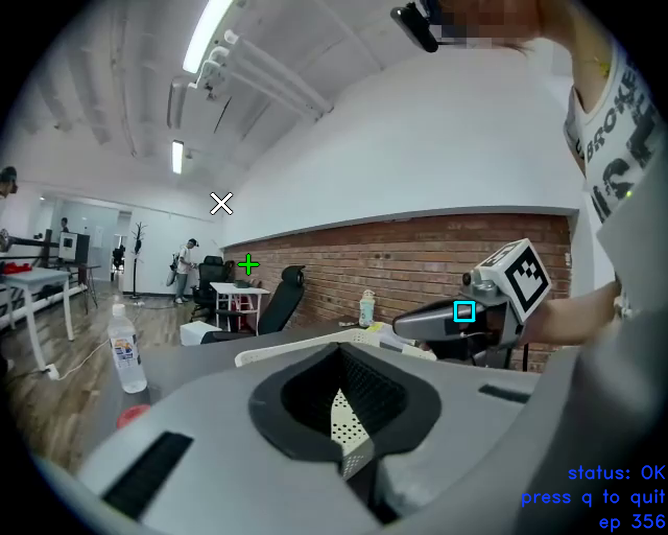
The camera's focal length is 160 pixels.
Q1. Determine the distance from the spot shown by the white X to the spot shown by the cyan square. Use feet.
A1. 17.7

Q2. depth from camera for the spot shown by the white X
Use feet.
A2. 12.7

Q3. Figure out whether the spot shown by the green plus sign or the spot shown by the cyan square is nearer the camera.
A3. spot shown by the cyan square

